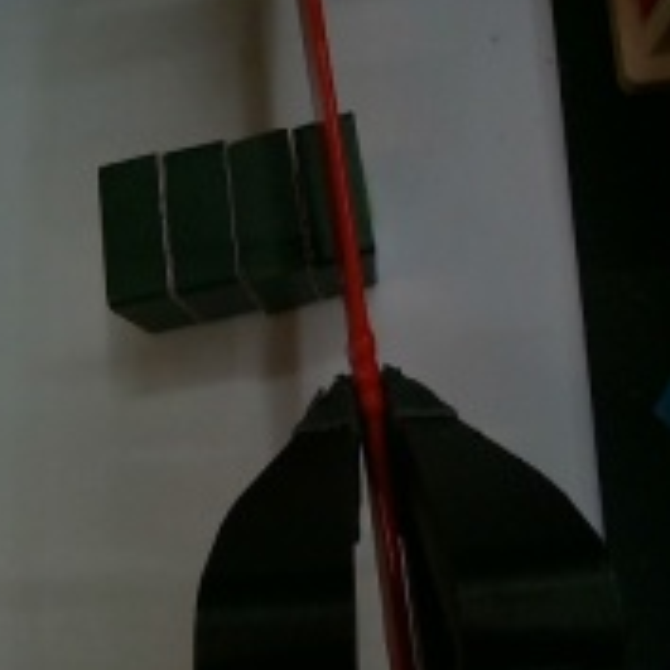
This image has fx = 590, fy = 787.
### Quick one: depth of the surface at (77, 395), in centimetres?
About 20.1 centimeters

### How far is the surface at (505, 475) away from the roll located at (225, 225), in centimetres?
About 10.4 centimeters

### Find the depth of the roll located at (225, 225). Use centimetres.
About 16.8 centimeters

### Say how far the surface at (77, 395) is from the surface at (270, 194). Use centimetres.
About 8.8 centimeters

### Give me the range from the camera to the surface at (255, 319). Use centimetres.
About 20.0 centimeters

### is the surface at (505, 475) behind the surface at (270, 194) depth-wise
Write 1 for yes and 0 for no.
0

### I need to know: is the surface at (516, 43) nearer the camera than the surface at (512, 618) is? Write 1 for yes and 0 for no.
0

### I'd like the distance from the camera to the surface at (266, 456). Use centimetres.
About 19.5 centimeters

